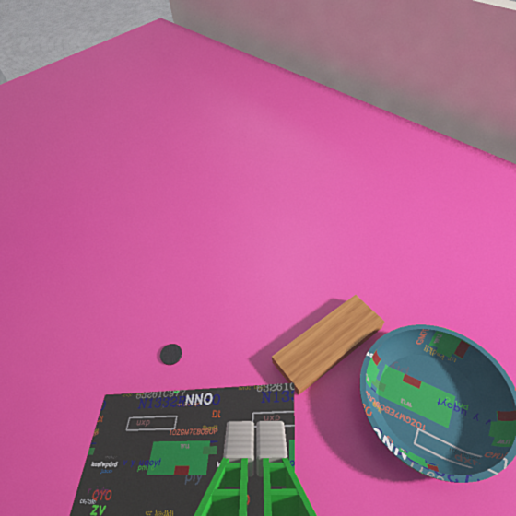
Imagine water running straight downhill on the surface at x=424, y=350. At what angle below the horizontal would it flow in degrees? 41°
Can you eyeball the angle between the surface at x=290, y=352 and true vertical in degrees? 90°
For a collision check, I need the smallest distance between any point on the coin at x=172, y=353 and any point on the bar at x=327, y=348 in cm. 7.4 centimetres
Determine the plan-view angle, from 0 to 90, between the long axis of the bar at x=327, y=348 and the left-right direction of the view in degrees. 36°
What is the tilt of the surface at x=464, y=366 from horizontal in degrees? 44°
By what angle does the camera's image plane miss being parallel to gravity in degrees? 53°
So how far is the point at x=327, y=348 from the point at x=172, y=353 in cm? 12.6 centimetres
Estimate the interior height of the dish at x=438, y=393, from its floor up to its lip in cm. 2.0 centimetres
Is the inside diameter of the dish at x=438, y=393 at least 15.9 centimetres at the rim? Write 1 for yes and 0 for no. 0
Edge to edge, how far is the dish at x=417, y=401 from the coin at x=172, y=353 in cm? 14.1 centimetres
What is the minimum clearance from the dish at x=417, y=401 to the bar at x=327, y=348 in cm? 1.2 centimetres
